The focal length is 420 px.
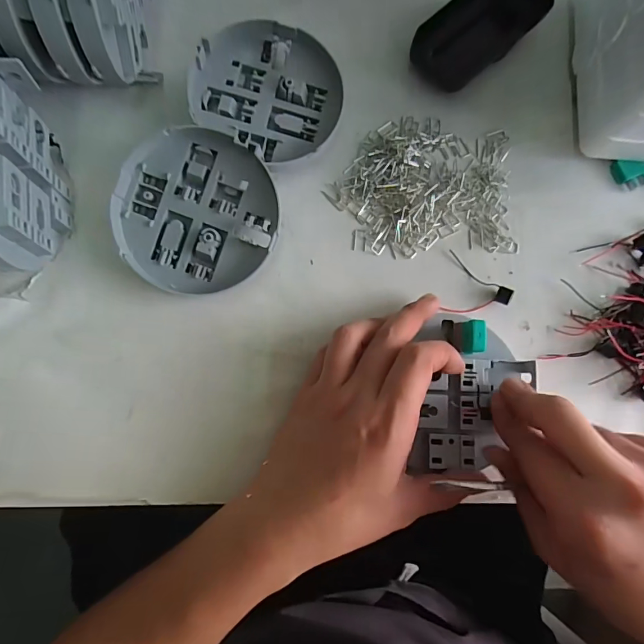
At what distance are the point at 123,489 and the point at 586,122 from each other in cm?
40.4

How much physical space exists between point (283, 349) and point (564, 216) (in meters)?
0.229

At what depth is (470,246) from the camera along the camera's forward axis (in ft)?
0.990

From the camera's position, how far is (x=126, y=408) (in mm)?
269

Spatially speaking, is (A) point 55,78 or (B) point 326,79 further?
(B) point 326,79

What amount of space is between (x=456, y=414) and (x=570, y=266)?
0.143m

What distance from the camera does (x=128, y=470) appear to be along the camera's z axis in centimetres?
26.1

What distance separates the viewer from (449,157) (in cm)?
31.0

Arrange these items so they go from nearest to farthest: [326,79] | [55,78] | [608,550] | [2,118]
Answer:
1. [608,550]
2. [2,118]
3. [55,78]
4. [326,79]

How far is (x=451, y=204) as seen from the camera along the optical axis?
30.1 cm

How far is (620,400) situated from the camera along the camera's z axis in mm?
291

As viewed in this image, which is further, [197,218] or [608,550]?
[197,218]

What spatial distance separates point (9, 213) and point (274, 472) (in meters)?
0.192

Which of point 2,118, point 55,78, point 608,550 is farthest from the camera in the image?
point 55,78

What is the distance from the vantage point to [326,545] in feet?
0.715

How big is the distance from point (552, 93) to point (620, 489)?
11.30 inches

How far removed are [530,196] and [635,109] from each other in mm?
75

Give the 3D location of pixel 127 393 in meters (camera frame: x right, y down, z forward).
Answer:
(-0.126, 0.047, 0.271)

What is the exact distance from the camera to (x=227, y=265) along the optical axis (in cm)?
27.5

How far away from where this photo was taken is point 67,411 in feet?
0.873

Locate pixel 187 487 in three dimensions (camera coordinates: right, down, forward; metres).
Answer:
(-0.083, 0.103, 0.259)

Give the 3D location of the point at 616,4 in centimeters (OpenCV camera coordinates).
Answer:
(19.6, -21.1, 27.7)
